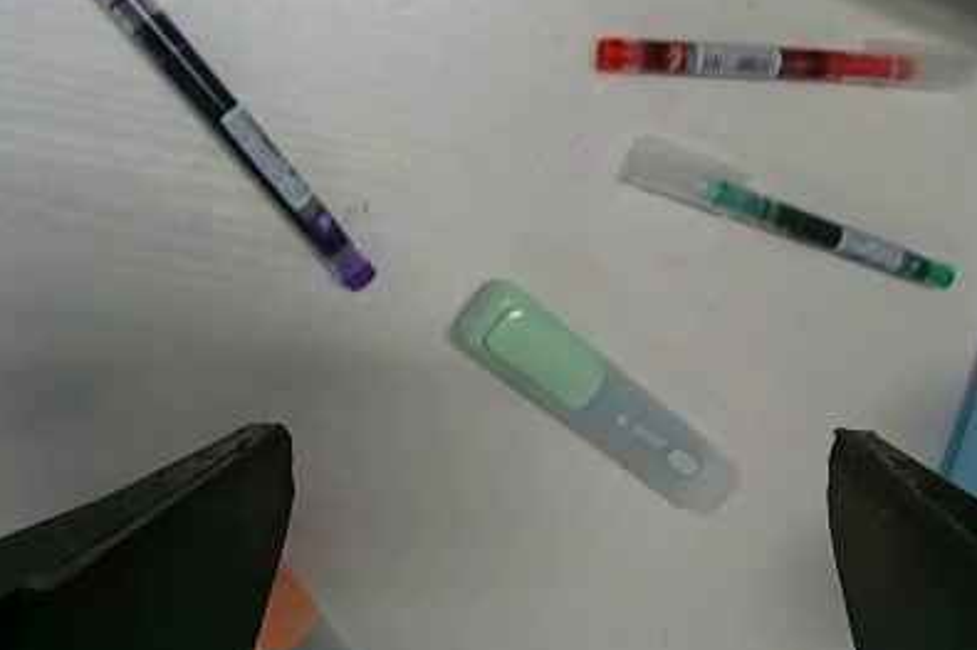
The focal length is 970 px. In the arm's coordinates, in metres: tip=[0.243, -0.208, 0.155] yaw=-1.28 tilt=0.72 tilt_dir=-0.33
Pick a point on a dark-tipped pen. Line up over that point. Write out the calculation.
Dark-tipped pen: at (164, 30)
Spot straight below the gripper: (348, 261)
Offset right in the image ≈ -0.039 m
Offset up in the image ≈ 0.061 m
Image right, in the arm's axes = (cos(yaw), sin(yaw)) = (cos(-1.28), sin(-1.28)) = (0.287, -0.958)
Image up, in the arm's axes = (-sin(yaw), cos(yaw)) = (0.958, 0.287)
Move = offset right × image right + offset up × image up = -0.039 × (0.287, -0.958) + 0.061 × (0.958, 0.287) = (0.047, 0.055) m
Goal = tip + move = (0.243, -0.208) + (0.047, 0.055) = (0.290, -0.153) m
Distance to move = √(0.047² + 0.055²) = 0.072 m
Already lined up (within 0.02 m)? 0.072 ≥ 0.02, so no
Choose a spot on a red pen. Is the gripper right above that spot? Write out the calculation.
Red pen: at (758, 60)
Spot straight below the gripper: (348, 261)
Offset right in the image ≈ 0.128 m
Offset up in the image ≈ 0.050 m
Image right, in the arm's axes = (cos(yaw), sin(yaw)) = (cos(-1.28), sin(-1.28)) = (0.287, -0.958)
Image up, in the arm's axes = (-sin(yaw), cos(yaw)) = (0.958, 0.287)
Move = offset right × image right + offset up × image up = 0.128 × (0.287, -0.958) + 0.050 × (0.958, 0.287) = (0.085, -0.108) m
Goal = tip + move = (0.243, -0.208) + (0.085, -0.108) = (0.328, -0.316) m
Distance to move = √(0.085² + (-0.108)²) = 0.137 m
Lined up (within 0.02 m)? 0.137 ≥ 0.02, so no
